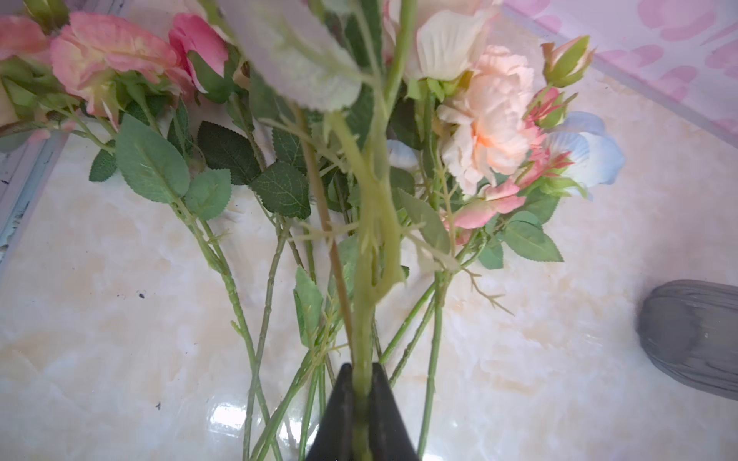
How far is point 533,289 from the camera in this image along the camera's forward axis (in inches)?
10.63

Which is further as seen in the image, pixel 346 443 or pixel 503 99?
pixel 503 99

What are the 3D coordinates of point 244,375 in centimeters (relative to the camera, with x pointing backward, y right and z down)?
(-21.9, -9.7, 11.5)

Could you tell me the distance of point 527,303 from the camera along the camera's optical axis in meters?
0.268

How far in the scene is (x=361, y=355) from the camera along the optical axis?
0.081 m

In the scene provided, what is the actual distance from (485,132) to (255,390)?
258 millimetres

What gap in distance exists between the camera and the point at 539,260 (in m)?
0.243

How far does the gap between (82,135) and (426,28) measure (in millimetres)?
258

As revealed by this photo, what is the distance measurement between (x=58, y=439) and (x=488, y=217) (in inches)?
14.57

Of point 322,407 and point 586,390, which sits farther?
point 586,390

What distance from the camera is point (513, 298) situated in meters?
0.265

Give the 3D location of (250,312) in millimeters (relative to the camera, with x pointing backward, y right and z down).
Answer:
(-223, -94, 66)

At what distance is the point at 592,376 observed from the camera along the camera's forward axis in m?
0.275

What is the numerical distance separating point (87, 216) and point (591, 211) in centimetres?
48.6

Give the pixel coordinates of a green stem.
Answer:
(375, 239)

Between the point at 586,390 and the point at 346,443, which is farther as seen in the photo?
the point at 586,390

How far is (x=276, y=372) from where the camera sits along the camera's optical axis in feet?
0.734

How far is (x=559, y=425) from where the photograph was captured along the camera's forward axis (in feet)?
0.872
